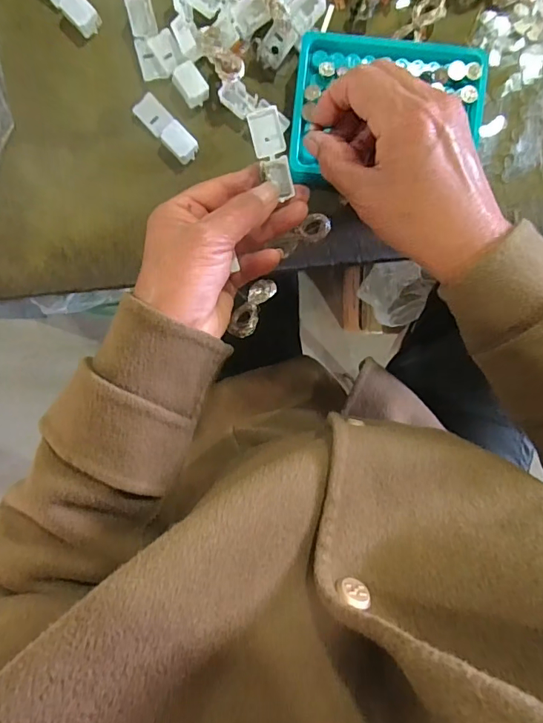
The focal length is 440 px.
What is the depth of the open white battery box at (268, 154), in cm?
27.8
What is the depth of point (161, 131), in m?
0.318
